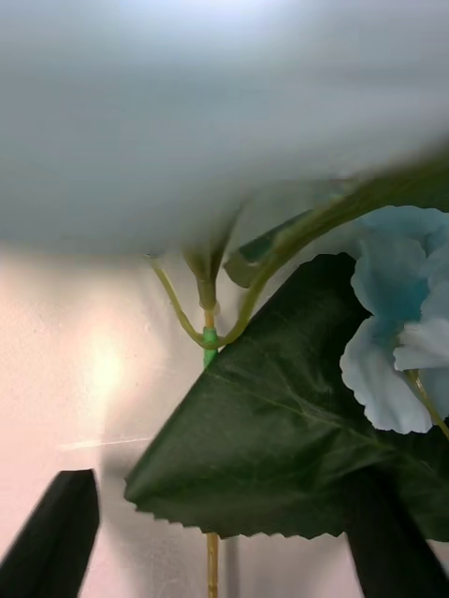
what depth is the spot at 98,346 at
11.4 cm
How much distance lies between the spot at 98,346 and the spot at 261,338, point to point?
5.0 cm
Depth of the spot at 66,583 from the viewer?
8.9 cm
Report the depth value at the spot at 36,308.
11.6 cm
Could you check if the spot at 167,229 is closer to the camera than 7 cm? (Y/N)
N
How far apart are the spot at 167,229 and the spot at 66,583 in real space, point to point?
10.0 cm
From this vantage point, how far off is the spot at 261,338?
10.8 cm
